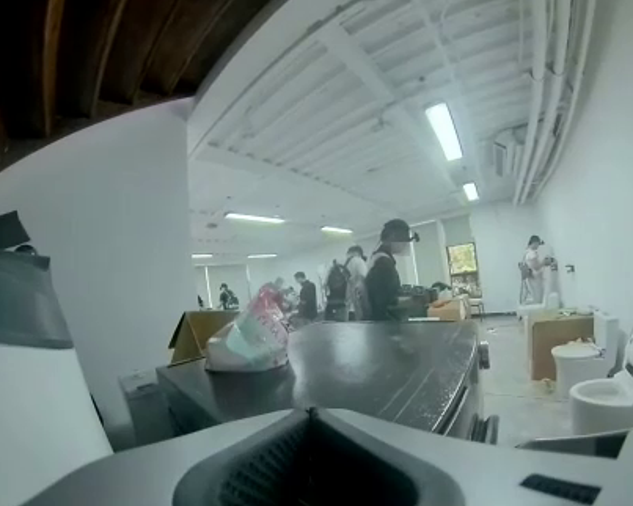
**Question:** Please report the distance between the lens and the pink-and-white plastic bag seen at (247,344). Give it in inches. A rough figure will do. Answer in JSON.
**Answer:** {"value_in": 15}

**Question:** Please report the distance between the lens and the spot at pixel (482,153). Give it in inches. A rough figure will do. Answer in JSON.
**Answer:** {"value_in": 105}

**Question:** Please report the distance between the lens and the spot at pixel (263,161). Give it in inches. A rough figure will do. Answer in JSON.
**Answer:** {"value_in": 105}

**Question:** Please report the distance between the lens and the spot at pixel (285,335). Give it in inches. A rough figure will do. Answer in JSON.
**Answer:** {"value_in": 18}

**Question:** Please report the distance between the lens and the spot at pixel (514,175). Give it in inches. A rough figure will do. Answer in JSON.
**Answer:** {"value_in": 120}

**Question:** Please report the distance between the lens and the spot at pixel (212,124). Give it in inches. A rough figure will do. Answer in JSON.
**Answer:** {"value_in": 68}

